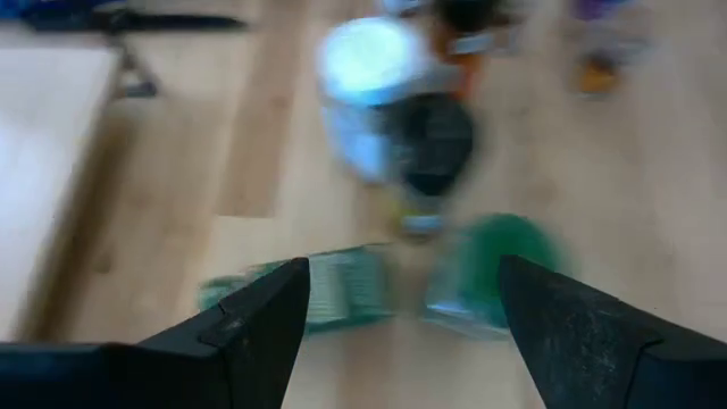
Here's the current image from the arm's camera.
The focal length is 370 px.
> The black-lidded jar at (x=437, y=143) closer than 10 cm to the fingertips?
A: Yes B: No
A
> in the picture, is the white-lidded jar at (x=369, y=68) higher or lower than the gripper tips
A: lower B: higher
B
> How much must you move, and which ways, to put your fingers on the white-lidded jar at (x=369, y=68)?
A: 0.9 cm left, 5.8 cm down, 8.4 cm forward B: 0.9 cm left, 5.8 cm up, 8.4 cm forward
B
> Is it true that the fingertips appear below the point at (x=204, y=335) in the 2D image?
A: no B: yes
A
